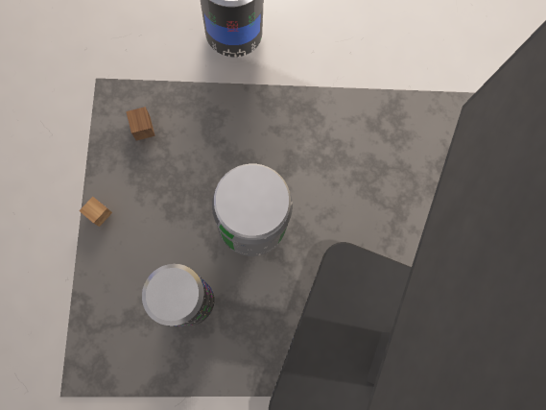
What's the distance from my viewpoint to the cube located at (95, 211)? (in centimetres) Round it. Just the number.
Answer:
54
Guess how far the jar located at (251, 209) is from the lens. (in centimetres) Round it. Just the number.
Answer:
46
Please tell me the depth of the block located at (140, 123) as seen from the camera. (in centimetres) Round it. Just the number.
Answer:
57
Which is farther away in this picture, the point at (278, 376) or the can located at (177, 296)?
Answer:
point at (278, 376)
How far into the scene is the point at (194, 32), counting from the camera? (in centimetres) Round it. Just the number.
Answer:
63
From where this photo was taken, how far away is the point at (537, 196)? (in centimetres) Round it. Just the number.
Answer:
28
